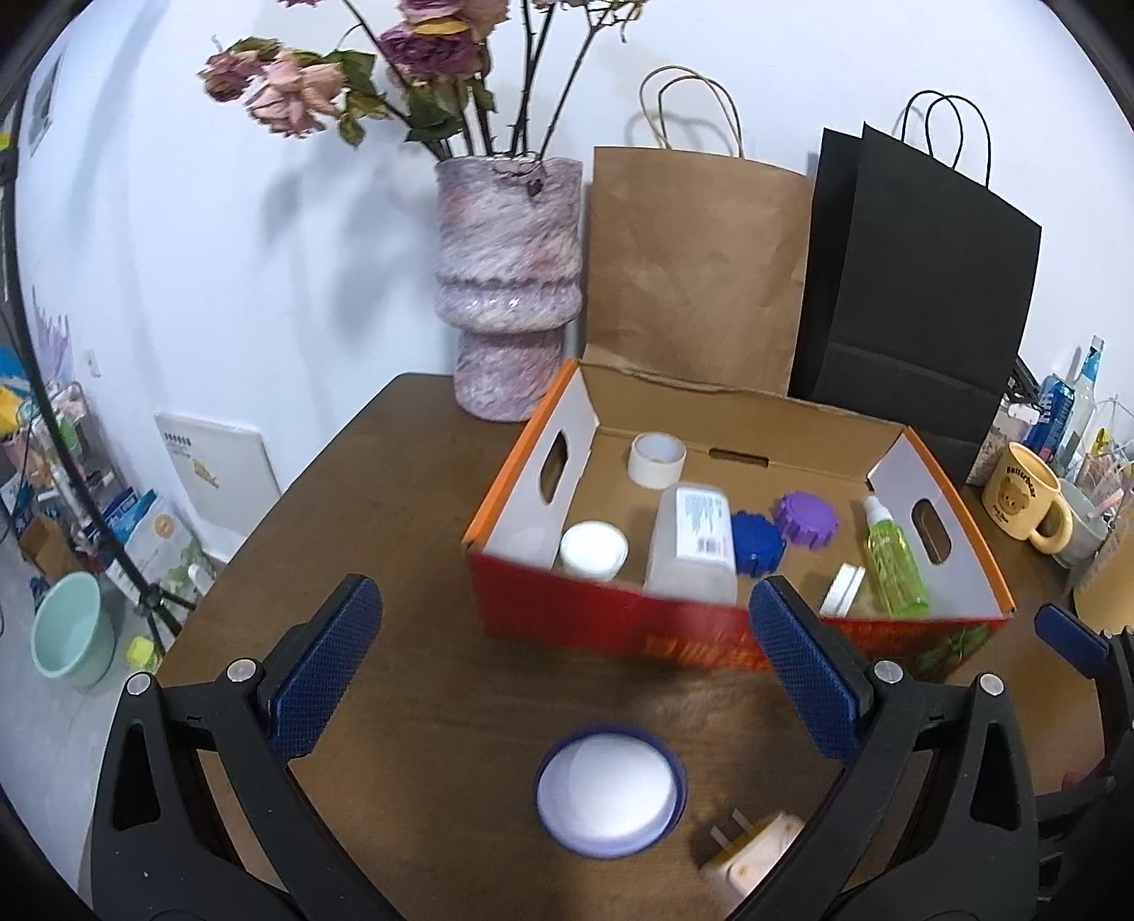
in camera coordinates (x right, y down, z forward), what is the position of the green spray bottle? use cm. [23.8, 7.8, 24.6]
Tell me the coordinates of the blue-rimmed lid in the camera's frame of reference, where the axes are x right, y down, z forward, in cm. [2.1, 15.4, 15.0]
From the gripper camera's point of view, where exactly is the tape roll? Please answer with x, y, z in cm using the axes x right, y down, z forward. [7.6, 0.9, 34.9]
xyz of the vase relative to the camera, in cm, axes x right, y down, z forward. [-4.3, -12.7, 31.6]
